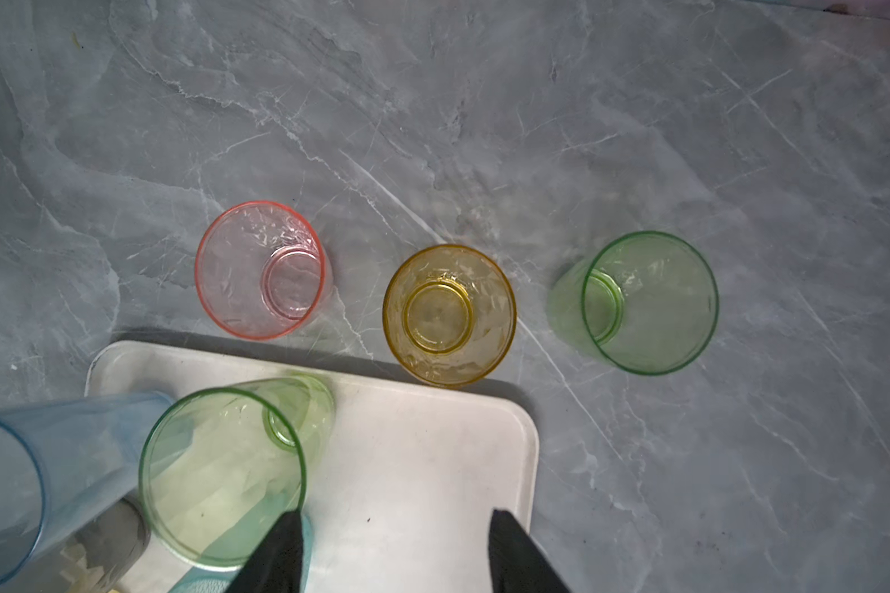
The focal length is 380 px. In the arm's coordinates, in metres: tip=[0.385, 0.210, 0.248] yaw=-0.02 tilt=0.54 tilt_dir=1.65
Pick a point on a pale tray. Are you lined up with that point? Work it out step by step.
Pale tray: pixel (429, 458)
Going straight down, the gripper lands at: (402, 396)
Error right in the image ≈ 0.022 m
Error up in the image ≈ -0.049 m
Image right, in the arm's axes = (cos(yaw), sin(yaw)) = (cos(-0.02), sin(-0.02)) = (1.000, -0.020)
Image up, in the arm's axes = (-sin(yaw), cos(yaw)) = (0.020, 1.000)
Move = error right · image right + error up · image up = 0.022 · (1.000, -0.020) + (-0.049) · (0.020, 1.000) = (0.021, -0.049) m
New position = tip + move = (0.385, 0.210) + (0.021, -0.049) = (0.406, 0.161) m
Length of the move = √(0.021² + (-0.049)²) = 0.053 m
Lined up (within 0.02 m)? 0.053 ≥ 0.02, so no
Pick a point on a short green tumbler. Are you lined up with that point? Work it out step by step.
Short green tumbler: pixel (632, 305)
Going straight down, the gripper lands at: (402, 396)
Error right in the image ≈ 0.191 m
Error up in the image ≈ 0.071 m
Image right, in the arm's axes = (cos(yaw), sin(yaw)) = (cos(-0.02), sin(-0.02)) = (1.000, -0.020)
Image up, in the arm's axes = (-sin(yaw), cos(yaw)) = (0.020, 1.000)
Move = error right · image right + error up · image up = 0.191 · (1.000, -0.020) + 0.071 · (0.020, 1.000) = (0.192, 0.067) m
New position = tip + move = (0.385, 0.210) + (0.192, 0.067) = (0.577, 0.277) m
Length of the move = √(0.192² + 0.067²) = 0.203 m
Lined up (within 0.02 m)? 0.203 ≥ 0.02, so no
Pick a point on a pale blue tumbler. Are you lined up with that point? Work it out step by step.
Pale blue tumbler: pixel (57, 454)
Going straight down, the gripper lands at: (402, 396)
Error right in the image ≈ -0.180 m
Error up in the image ≈ -0.012 m
Image right, in the arm's axes = (cos(yaw), sin(yaw)) = (cos(-0.02), sin(-0.02)) = (1.000, -0.020)
Image up, in the arm's axes = (-sin(yaw), cos(yaw)) = (0.020, 1.000)
Move = error right · image right + error up · image up = -0.180 · (1.000, -0.020) + (-0.012) · (0.020, 1.000) = (-0.180, -0.008) m
New position = tip + move = (0.385, 0.210) + (-0.180, -0.008) = (0.205, 0.202) m
Length of the move = √((-0.180)² + (-0.008)²) = 0.180 m
Lined up (within 0.02 m)? 0.180 ≥ 0.02, so no
